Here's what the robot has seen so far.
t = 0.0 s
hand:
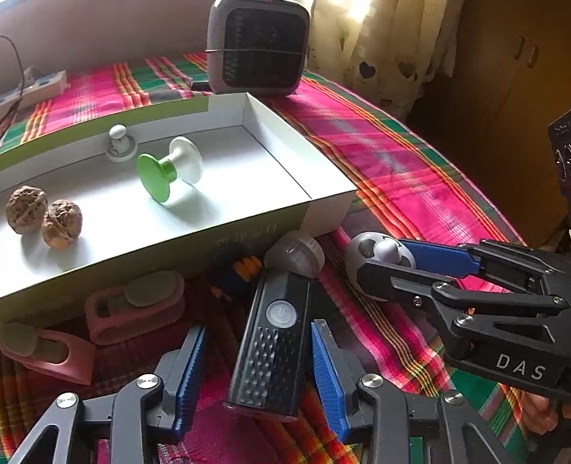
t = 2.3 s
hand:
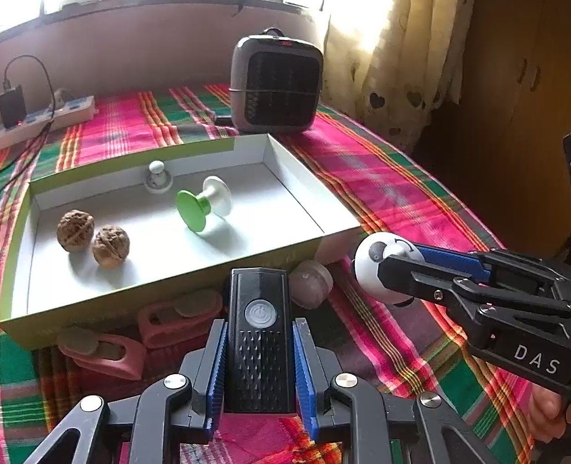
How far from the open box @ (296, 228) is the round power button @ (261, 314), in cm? ~12.6 centimetres
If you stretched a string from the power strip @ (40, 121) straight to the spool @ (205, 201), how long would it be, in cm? ~36.8 centimetres
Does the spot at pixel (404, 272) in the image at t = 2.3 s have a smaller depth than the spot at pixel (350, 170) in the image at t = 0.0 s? yes
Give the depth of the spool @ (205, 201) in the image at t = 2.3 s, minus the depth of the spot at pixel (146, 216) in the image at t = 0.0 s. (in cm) 3.9 centimetres
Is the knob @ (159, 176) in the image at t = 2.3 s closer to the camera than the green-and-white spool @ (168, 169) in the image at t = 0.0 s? no
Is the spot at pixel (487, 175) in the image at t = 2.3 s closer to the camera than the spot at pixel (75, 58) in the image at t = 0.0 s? no
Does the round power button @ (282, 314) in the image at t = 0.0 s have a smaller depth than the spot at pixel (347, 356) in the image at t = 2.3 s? yes
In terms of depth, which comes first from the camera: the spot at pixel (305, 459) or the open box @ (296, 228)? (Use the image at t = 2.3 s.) the spot at pixel (305, 459)
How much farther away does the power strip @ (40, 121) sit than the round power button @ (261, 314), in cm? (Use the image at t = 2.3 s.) ~17.9 centimetres
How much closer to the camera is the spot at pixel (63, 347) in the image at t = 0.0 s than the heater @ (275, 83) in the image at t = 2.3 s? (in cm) 23.2 centimetres
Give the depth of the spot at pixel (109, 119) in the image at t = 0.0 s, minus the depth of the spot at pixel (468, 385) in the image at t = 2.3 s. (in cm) 2.3 centimetres
